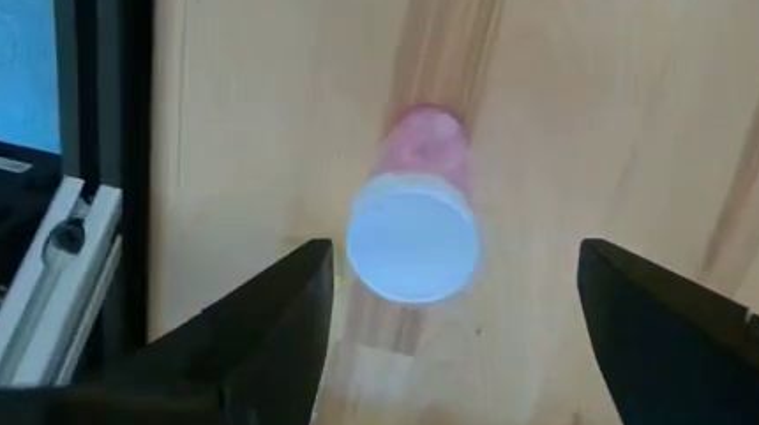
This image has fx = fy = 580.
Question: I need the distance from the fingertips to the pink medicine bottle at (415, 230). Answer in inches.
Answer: 0.5

